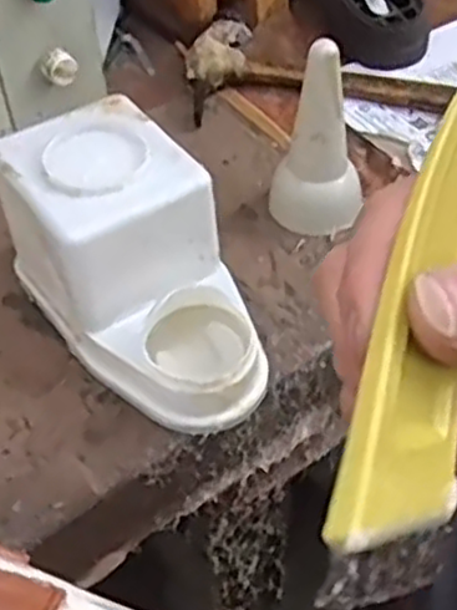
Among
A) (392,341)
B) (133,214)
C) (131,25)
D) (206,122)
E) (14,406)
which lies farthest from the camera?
(131,25)

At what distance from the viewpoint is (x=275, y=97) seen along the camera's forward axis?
75.2 cm

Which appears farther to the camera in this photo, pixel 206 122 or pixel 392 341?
pixel 206 122

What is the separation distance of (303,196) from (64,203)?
196mm

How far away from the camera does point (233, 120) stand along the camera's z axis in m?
0.736

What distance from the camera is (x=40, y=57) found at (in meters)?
0.672

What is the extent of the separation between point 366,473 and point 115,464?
1.231ft

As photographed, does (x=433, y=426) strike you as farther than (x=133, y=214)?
No

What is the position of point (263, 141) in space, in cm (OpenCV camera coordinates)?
(3.0, -13.7, 71.7)

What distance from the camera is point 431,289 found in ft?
0.563

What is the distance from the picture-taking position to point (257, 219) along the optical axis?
0.647 metres

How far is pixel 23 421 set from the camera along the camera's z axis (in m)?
0.540

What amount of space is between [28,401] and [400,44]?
457 mm

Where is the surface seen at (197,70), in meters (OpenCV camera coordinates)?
(-0.026, -0.202, 0.744)

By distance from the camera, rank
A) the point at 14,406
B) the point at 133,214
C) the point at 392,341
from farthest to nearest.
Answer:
the point at 14,406 → the point at 133,214 → the point at 392,341

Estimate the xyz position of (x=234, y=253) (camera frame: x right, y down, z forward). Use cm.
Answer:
(0.5, -3.8, 63.0)

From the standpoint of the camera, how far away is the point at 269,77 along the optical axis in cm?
75.2

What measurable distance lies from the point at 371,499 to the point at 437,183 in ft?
0.260

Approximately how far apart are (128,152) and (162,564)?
651 millimetres

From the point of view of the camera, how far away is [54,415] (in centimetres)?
54.2

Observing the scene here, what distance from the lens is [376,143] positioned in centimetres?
70.5

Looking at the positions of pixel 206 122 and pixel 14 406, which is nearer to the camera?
pixel 14 406

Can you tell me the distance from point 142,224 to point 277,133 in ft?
0.855
